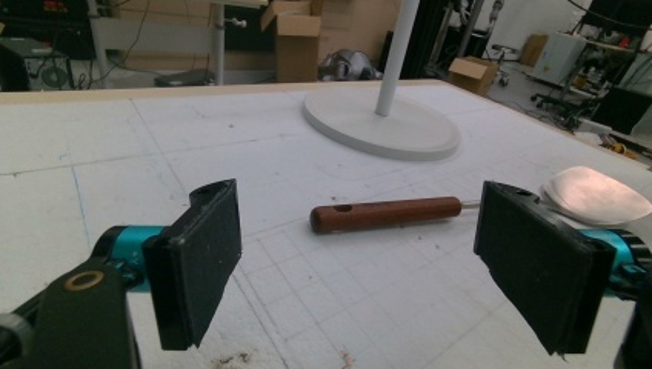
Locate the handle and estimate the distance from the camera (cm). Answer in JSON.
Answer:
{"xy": [385, 214], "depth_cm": 25.1}

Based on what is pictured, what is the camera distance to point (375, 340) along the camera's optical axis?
177mm

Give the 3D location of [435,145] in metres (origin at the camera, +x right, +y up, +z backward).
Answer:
(0.127, 0.046, -0.388)

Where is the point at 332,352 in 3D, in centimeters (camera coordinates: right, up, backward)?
(0.3, -8.5, -16.8)

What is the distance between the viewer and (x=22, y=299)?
163 millimetres

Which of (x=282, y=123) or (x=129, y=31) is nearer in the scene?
(x=282, y=123)

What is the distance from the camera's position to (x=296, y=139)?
36.3 centimetres

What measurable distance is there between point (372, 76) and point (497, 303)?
8.220 feet

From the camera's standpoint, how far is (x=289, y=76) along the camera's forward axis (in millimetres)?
2315

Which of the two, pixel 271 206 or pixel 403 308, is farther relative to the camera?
pixel 271 206

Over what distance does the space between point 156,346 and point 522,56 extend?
4.949 metres

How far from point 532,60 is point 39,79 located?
469.2cm

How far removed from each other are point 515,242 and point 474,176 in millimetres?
303

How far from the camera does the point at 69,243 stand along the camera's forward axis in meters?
0.195

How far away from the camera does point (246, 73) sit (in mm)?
2549

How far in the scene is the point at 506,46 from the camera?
3952 mm

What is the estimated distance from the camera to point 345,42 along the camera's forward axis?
300.4cm

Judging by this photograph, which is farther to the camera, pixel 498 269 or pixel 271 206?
pixel 271 206
